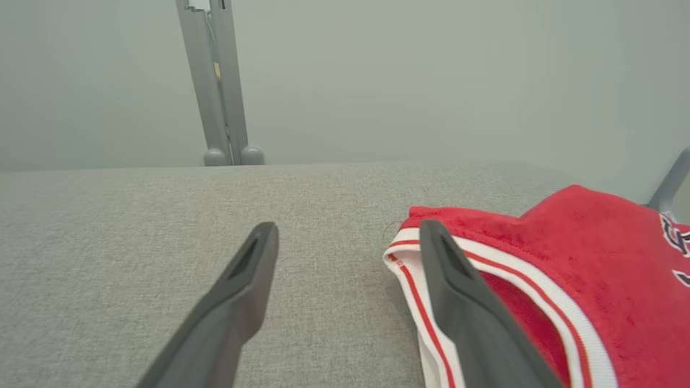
(1) I want to know how far the spot at column 399, row 198 is from the camera. I need it in cm. Reply in plain English.
Solution: It's roughly 33.1cm from the lens.
(2) I need to know: is the spot at column 519, row 140 over 30cm from the camera?
Solution: Yes
(3) From the spot at column 350, row 297, how far is the spot at column 269, row 31 in cm? Reply in plain English.
Solution: 47.7cm
